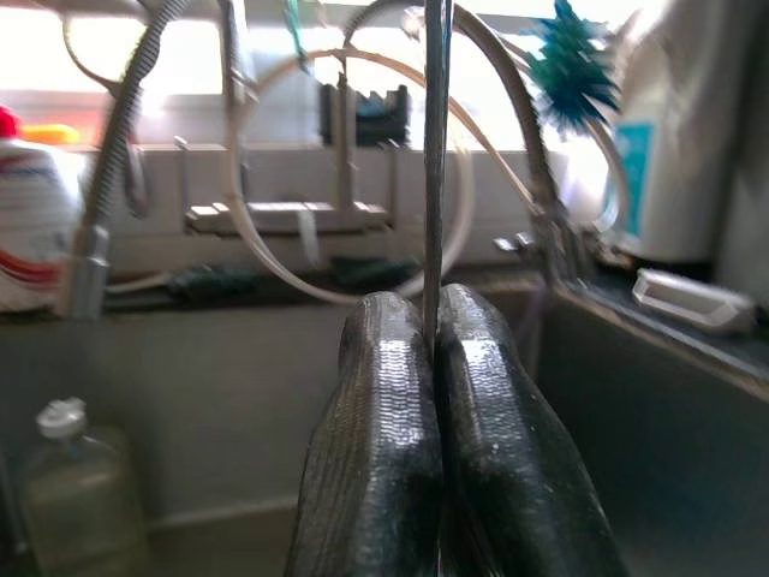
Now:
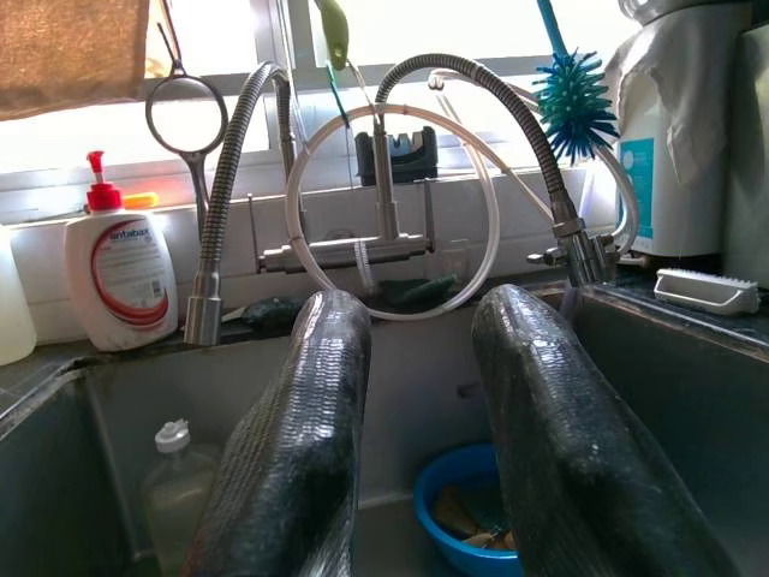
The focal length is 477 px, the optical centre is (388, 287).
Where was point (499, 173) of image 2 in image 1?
[478, 147]
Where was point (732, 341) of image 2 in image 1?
[720, 365]
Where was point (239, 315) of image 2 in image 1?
[164, 282]
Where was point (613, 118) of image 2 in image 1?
[613, 85]
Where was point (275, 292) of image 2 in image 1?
[207, 259]
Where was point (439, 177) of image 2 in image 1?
[408, 142]
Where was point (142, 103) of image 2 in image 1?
[56, 14]
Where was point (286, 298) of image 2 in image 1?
[220, 267]
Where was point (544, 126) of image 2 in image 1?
[533, 91]
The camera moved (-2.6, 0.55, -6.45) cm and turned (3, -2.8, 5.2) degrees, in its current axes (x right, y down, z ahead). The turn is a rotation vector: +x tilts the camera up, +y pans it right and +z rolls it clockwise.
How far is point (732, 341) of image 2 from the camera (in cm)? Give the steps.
In image 1: (720, 365)
Lens distortion: small
Corrected for the turn = (720, 365) rotated by (-3, 2.8, -5.2) degrees = (766, 361)
Parallax in x = 766 - 732 = 34 px
Pixels from centre = 766 - 388 = 378 px
Depth = (focal length * move right - pixels from centre * move ahead) / parallax = (477 * (-2.6) - 378 * (-6.45)) / 34 = (-1240.2 - (-2438.1)) / 34 = 1197.9 / 34 = 35.2 cm
